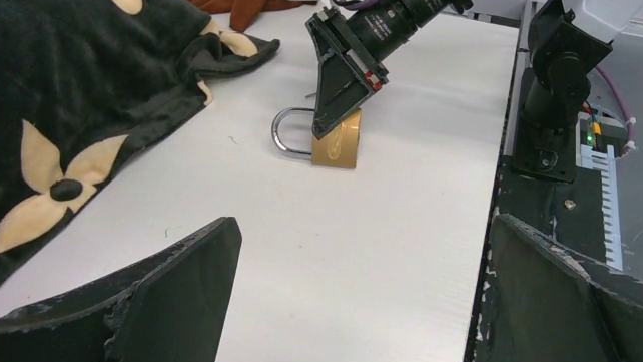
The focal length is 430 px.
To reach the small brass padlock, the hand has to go left.
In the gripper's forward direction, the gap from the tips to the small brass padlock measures 243 mm.
